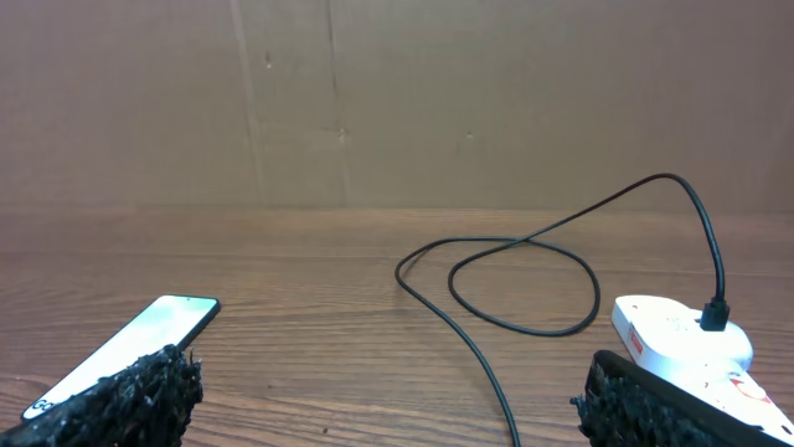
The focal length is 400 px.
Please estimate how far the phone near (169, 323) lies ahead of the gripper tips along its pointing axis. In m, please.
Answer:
0.244 m.
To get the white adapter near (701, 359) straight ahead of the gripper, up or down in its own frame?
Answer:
Down.
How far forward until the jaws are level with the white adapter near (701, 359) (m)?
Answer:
0.135 m.
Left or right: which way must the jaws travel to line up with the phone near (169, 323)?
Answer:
Left.
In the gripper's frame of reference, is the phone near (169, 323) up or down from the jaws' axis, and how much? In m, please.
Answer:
0.184 m down.
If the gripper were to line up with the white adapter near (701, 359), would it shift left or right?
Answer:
Right.
